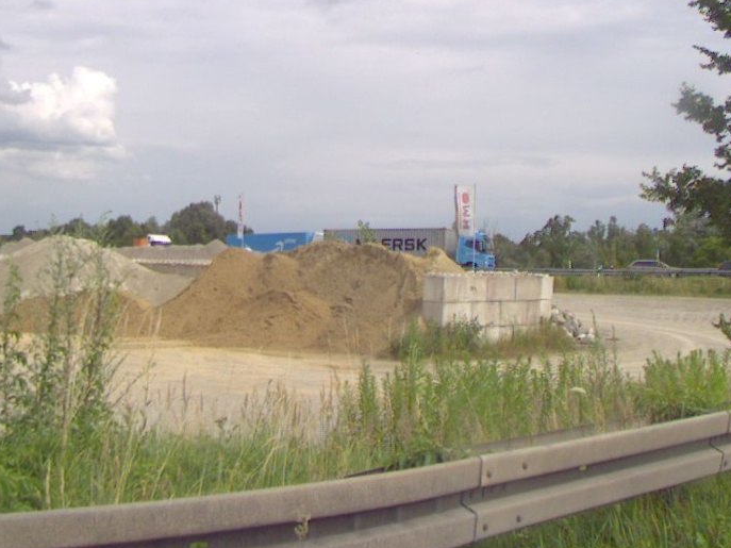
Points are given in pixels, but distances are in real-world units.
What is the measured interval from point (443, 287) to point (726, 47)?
1551 centimetres

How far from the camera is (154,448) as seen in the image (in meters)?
17.0

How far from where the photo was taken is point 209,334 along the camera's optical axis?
36049 millimetres

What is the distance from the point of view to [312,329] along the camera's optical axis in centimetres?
3496

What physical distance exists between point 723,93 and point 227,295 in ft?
75.0

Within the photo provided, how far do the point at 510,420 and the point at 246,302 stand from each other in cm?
3069

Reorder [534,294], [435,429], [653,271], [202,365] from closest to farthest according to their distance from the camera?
[435,429]
[202,365]
[534,294]
[653,271]

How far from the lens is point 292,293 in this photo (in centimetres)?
3704

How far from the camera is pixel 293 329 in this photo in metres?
34.9

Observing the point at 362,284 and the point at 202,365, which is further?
the point at 362,284

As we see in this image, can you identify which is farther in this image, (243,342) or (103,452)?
(243,342)

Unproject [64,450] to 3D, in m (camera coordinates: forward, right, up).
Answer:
(16.68, -4.89, -2.76)

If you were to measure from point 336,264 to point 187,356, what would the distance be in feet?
31.9

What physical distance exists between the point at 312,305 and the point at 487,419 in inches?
1081

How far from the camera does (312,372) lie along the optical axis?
90.4ft

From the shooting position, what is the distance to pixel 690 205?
20628 mm

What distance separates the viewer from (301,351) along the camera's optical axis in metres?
32.8

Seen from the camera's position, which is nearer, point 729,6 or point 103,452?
point 103,452

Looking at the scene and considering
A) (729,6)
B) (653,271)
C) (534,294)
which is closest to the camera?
(729,6)

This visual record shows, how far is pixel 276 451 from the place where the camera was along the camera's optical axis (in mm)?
16883

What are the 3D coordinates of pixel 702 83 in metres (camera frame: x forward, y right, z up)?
(19.32, 5.86, 3.24)

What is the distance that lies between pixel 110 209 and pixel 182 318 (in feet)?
104

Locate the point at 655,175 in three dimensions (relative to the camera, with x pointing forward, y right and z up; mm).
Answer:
(20351, 5332, 1775)
